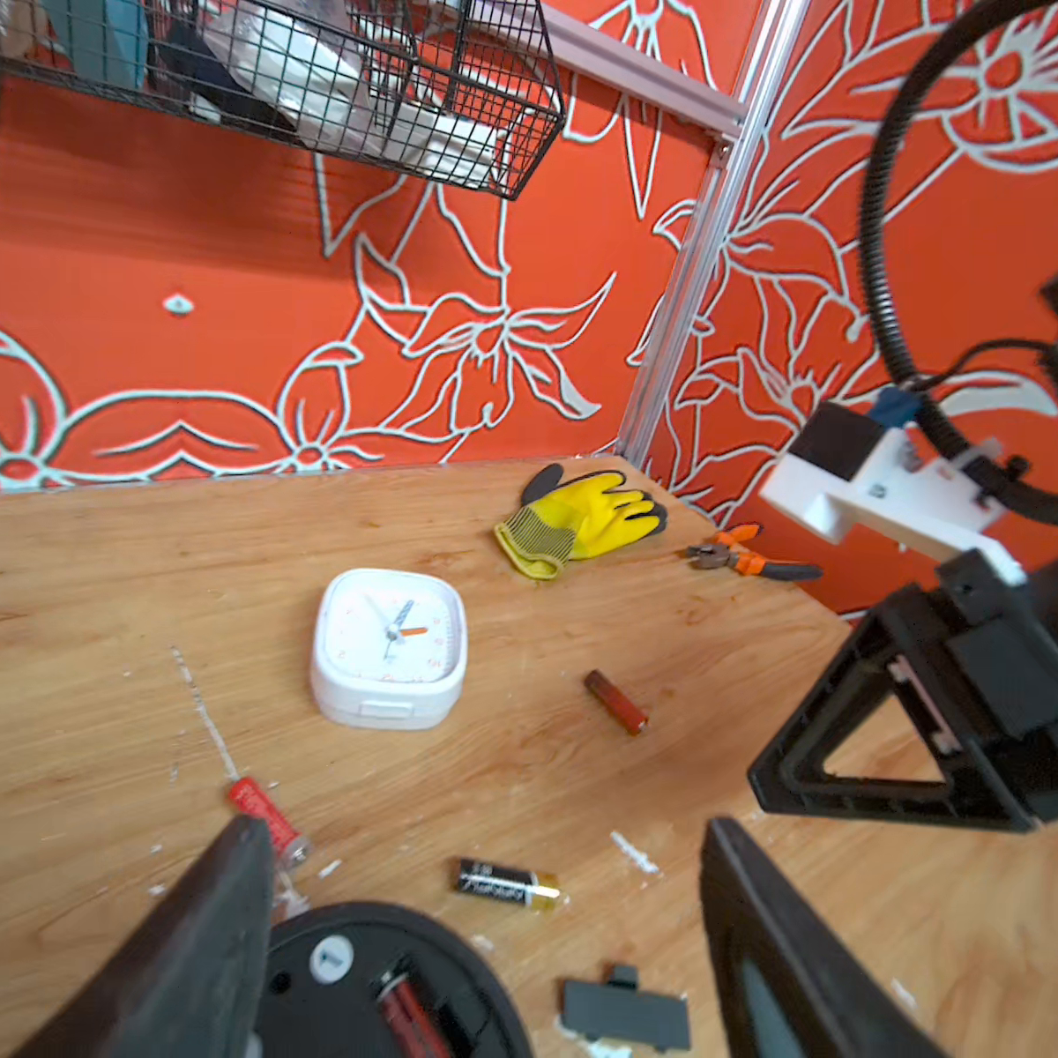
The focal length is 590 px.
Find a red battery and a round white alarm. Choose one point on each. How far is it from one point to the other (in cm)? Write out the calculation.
Red battery: at (292, 846), depth ≈ 27.0 cm
Round white alarm: at (392, 619), depth ≈ 37.9 cm
Difference in the image plane ≈ 8.3 cm
Depth difference = 37.9 - 27.0 = 10.9 cm
Straight-line distance = √(difference in the image plane² + depth difference²) = √(8.3² + 10.9²) = 13.7 cm
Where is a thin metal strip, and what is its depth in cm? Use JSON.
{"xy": [721, 214], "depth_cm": 72.7}
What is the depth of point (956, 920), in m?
0.332
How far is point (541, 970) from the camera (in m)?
0.263
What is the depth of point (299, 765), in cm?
31.8
